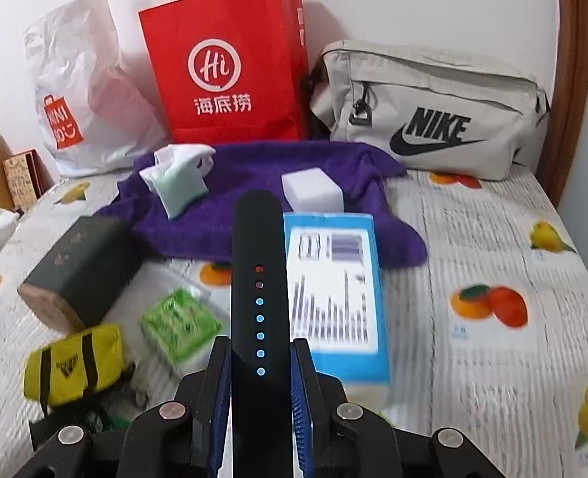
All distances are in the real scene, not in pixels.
Point (255, 305) and point (393, 81) sit about 16.0in from each other.
Point (540, 337) and point (195, 359) sit about 12.1in from each other.
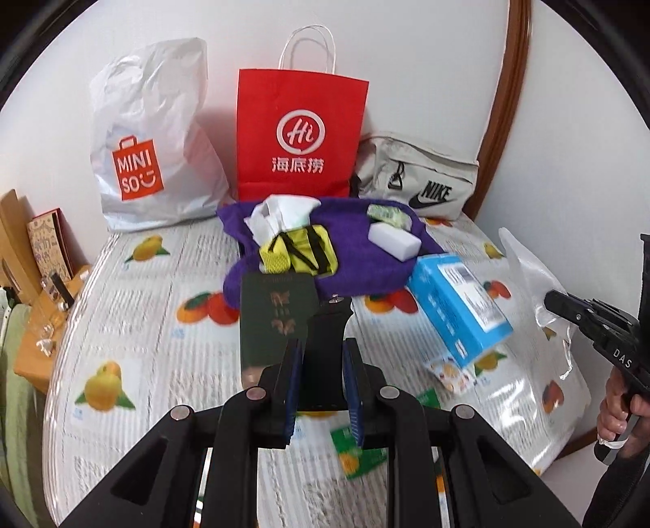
Point (512, 225) and point (410, 206) sit about 15.4in from each other.
Point (255, 114) and point (354, 363) sit about 16.5in from each other.
